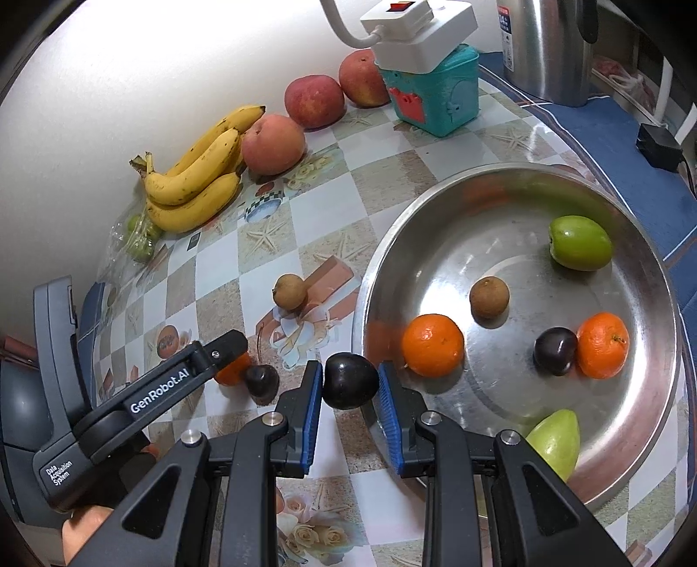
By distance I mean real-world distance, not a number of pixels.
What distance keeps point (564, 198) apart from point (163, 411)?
10.80 inches

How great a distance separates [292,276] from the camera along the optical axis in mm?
194

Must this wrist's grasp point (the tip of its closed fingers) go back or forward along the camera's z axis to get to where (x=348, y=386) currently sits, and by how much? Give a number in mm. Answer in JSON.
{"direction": "back", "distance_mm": 20}

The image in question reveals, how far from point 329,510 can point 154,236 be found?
0.426 m

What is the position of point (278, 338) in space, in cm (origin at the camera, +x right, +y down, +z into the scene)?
(-5.4, 3.0, 20.5)

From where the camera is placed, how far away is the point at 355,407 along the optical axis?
0.113 metres

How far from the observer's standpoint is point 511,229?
16.2cm

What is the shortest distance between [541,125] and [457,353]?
25.3 cm

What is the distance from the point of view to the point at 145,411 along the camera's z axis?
84 mm

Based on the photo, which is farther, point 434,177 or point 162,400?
point 434,177

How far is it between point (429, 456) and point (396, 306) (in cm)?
10.8

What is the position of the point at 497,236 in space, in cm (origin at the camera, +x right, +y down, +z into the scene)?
(10.7, -4.5, 16.5)

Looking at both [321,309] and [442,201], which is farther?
[321,309]

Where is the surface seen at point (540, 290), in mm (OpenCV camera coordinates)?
(129, -7, 145)

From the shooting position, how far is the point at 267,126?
223mm

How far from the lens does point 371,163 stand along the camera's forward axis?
22.7cm

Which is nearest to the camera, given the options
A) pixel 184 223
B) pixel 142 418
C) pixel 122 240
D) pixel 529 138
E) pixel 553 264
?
pixel 142 418

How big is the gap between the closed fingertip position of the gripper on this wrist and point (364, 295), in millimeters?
48

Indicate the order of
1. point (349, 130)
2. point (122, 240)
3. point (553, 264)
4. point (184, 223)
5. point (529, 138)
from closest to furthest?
point (553, 264)
point (529, 138)
point (349, 130)
point (184, 223)
point (122, 240)

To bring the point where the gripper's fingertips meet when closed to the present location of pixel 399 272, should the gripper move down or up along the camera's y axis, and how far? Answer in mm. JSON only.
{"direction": "up", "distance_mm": 54}

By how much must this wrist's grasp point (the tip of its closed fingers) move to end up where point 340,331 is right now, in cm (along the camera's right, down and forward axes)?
(-0.6, -1.4, 5.9)

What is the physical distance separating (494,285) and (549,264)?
0.195ft

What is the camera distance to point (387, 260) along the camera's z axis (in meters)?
0.159

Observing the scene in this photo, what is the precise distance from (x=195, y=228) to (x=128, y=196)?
23.3cm

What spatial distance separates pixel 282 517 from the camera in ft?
0.505

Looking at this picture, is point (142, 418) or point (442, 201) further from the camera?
point (442, 201)

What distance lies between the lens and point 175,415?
225 millimetres
